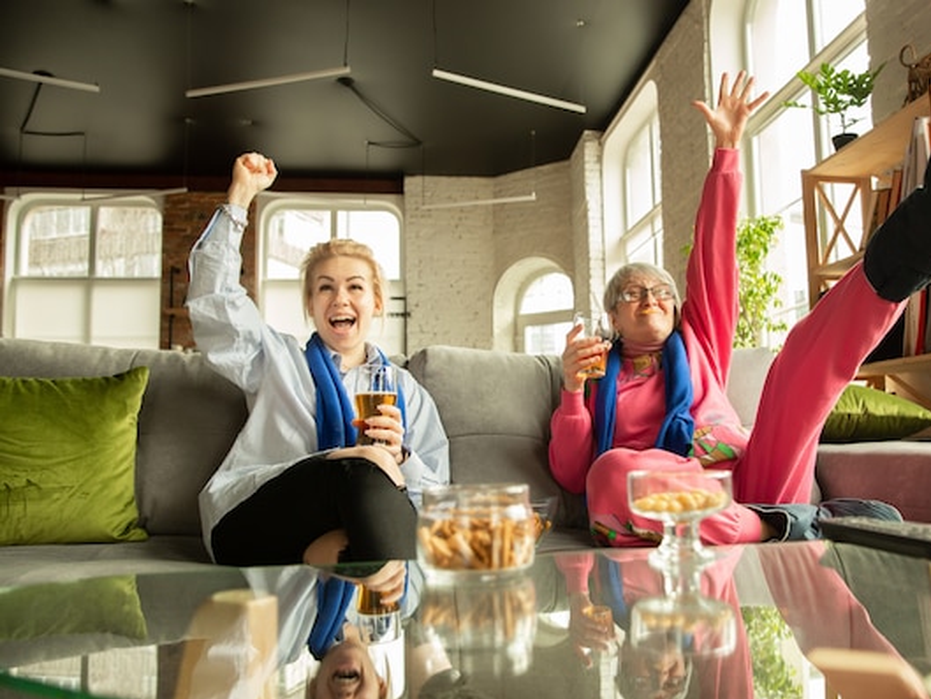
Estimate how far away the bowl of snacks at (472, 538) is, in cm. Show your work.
Edges: (416, 532), (540, 531)
True size: about 12.7 cm
Size in the image = sqrt((540 - 416)^2 + (532 - 531)^2) = 124 px
Focal length: about 780 px
Depth = focal length * true size / size in the image = 780 * 12.7 / 124 = 79.9 cm
